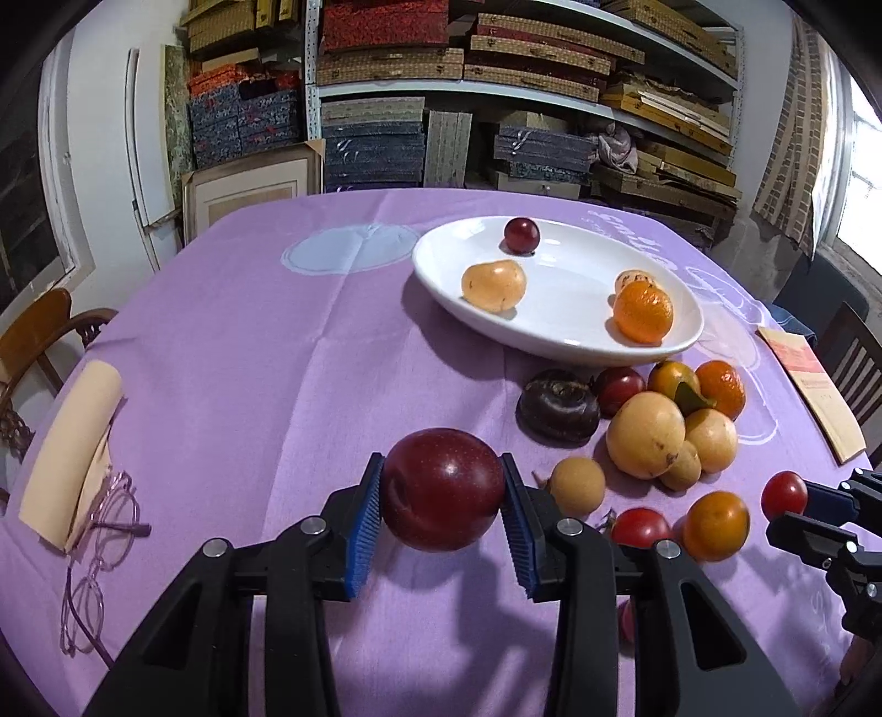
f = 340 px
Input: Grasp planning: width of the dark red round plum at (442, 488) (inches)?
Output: 1.5 in
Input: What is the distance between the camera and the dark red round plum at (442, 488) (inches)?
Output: 3.5 in
